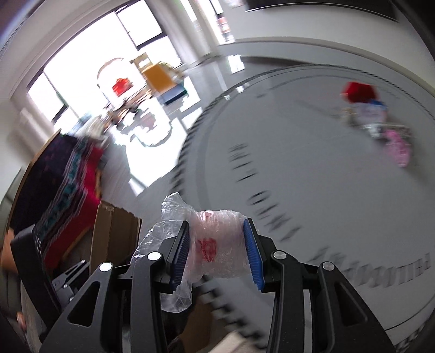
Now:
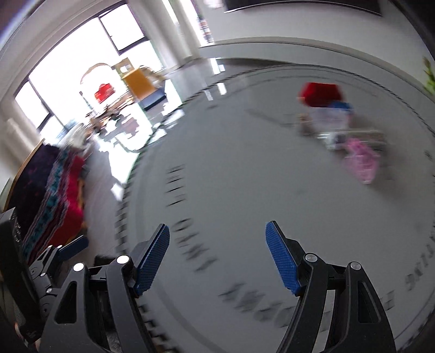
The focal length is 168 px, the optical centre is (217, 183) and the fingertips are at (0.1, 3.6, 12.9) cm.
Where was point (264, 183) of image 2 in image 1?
[327, 162]
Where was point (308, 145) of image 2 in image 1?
[355, 134]
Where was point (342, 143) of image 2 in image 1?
[383, 133]
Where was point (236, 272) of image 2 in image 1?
[320, 237]
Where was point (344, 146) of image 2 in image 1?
[385, 135]
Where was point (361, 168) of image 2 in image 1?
[398, 154]
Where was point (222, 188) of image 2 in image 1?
[293, 163]
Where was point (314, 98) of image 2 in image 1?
[356, 95]
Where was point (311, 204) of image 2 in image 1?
[367, 180]
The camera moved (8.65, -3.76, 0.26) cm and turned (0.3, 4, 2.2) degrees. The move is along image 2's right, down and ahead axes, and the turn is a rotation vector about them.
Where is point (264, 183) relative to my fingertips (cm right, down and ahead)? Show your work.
Same point in image 1: (327, 162)
Lens distortion: too large to triangulate
Depth ≈ 21.3 cm
Right of the camera = (x - centre x) * depth / focal length = (264 - 217) * 21.3 / 168 = 6.0 cm
Down from the camera = (y - centre y) * depth / focal length = (183 - 183) * 21.3 / 168 = 0.0 cm
From the fingertips = (right, down, depth) - fingertips = (6.0, 0.0, 21.3) - (0.1, 3.6, 12.9) = (5.9, -3.6, 8.4) cm
Between the fingers? no
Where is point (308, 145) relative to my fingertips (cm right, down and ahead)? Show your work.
Same point in image 1: (355, 134)
Lens distortion: too large to triangulate
Depth ≈ 22.5 cm
Right of the camera ≈ 13.8 cm
Down from the camera ≈ -5.7 cm
From the fingertips = (right, down, depth) - fingertips = (13.8, -5.7, 22.5) - (0.1, 3.6, 12.9) = (13.7, -9.3, 9.6) cm
Between the fingers? no
